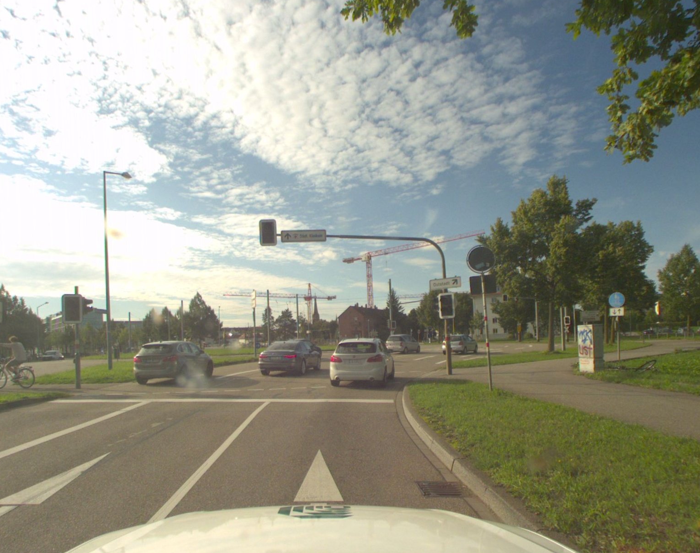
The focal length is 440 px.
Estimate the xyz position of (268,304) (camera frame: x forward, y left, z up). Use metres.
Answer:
(63.89, 12.04, -4.02)

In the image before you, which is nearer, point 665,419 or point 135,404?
point 665,419

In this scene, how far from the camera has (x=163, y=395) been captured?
1187 centimetres

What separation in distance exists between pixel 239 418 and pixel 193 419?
0.91m

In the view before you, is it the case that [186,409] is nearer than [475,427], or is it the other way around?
[475,427]

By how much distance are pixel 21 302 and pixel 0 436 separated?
78871mm

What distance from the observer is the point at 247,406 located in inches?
382

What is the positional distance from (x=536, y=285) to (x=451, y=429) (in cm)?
2276

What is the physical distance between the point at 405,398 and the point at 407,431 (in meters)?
2.98

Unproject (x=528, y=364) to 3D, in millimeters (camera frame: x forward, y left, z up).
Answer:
(20331, -7904, -3917)

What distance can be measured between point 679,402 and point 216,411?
8804mm

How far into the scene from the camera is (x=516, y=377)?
47.8ft

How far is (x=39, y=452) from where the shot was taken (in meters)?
5.58

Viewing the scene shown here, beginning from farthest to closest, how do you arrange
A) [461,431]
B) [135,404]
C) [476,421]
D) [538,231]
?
[538,231] > [135,404] > [476,421] > [461,431]

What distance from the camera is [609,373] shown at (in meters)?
13.0

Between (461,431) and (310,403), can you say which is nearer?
(461,431)

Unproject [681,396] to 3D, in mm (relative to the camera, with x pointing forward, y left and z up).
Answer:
(9256, -6554, -2384)

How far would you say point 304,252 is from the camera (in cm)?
1755

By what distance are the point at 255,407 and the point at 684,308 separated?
5419 cm

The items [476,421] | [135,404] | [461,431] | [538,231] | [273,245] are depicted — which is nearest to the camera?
[461,431]

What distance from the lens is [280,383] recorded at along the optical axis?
49.0 ft

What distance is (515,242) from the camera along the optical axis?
2645 centimetres

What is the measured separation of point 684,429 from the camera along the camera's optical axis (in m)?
6.13
